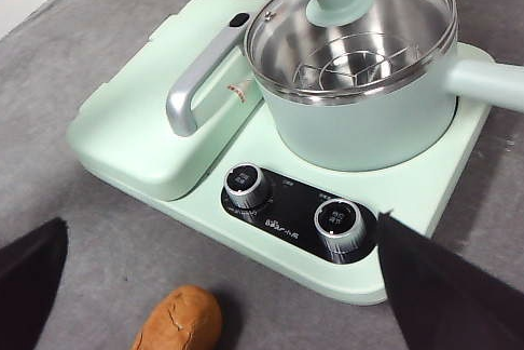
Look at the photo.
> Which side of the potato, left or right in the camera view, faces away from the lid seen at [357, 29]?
left
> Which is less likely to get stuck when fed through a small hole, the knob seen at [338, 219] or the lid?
the knob
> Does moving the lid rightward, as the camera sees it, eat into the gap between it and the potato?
no
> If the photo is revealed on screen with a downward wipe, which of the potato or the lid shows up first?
the lid
